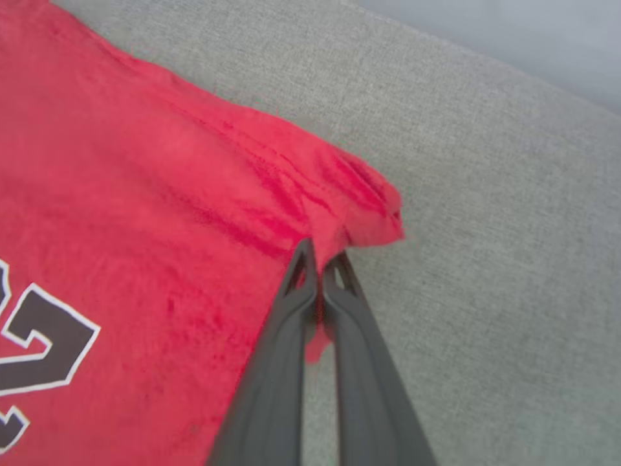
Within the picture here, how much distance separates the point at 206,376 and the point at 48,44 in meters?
0.21

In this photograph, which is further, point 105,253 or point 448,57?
point 448,57

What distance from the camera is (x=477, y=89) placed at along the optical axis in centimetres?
18.3

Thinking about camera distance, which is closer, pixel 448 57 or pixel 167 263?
pixel 167 263

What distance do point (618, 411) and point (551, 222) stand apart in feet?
0.35

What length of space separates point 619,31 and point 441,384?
318 mm

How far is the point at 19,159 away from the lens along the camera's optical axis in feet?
0.55

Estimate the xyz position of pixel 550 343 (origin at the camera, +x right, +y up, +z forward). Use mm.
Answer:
(126, -58, 161)

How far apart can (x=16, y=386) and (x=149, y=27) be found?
208 mm

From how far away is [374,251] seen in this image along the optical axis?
164mm

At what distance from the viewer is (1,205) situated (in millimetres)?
163

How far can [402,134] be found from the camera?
0.575 feet

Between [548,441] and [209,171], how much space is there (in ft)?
0.74

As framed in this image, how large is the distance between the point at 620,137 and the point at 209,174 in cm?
24.6

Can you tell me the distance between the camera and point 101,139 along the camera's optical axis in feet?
0.56

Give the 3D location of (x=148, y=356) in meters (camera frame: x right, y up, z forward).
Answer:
(-0.081, -0.061, 0.157)

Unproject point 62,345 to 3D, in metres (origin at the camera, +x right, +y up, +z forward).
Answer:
(-0.125, -0.056, 0.156)

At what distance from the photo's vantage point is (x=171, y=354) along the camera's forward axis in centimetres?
15.7

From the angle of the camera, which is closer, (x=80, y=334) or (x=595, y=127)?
(x=80, y=334)

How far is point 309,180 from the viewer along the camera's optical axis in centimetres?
15.7

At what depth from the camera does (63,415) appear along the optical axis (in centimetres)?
15.2
